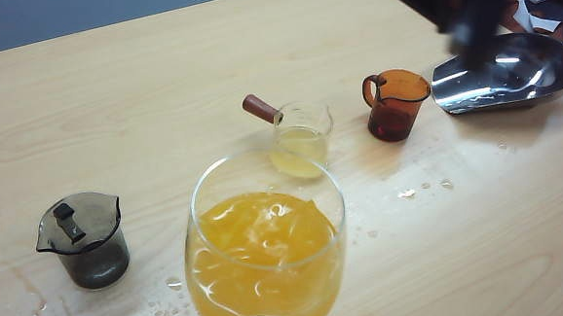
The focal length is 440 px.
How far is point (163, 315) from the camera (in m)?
0.357
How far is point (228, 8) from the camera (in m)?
0.700
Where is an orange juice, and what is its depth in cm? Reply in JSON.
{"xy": [268, 265], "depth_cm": 19.2}
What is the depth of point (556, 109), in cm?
56.4
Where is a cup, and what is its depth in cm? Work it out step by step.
Pixel: (402, 89)
Edge pixels: (372, 134), (405, 70)
Size in pixels = sqrt((405 - 372)**2 + (134 - 70)**2) = 72 px
True size ~ 7.9 cm
Depth = focal length * true size / size in pixels = 440 * 7.9 / 72 = 48.3 cm
